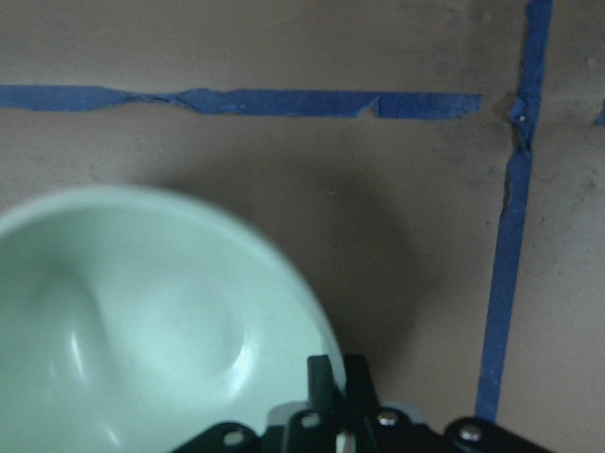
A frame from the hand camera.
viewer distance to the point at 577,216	7.0 inches
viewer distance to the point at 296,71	6.6 inches
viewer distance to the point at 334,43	6.5 inches
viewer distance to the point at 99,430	7.1 inches
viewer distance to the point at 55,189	7.1 inches
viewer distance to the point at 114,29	6.6 inches
